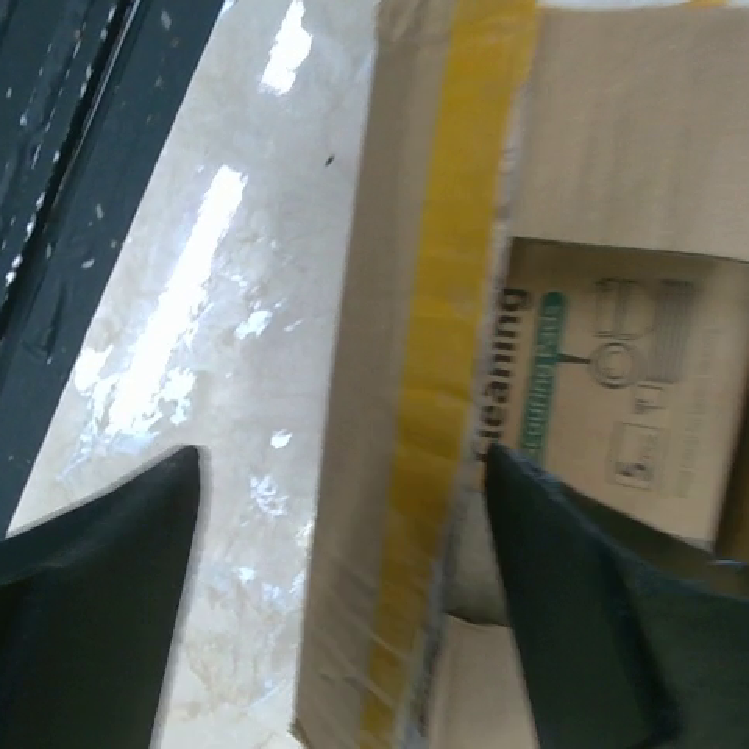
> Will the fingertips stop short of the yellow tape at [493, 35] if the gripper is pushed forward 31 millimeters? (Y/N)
Y.
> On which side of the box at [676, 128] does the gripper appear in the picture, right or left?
Left.
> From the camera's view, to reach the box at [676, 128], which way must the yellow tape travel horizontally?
Right.
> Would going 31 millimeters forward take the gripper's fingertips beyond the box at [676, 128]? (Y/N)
N.
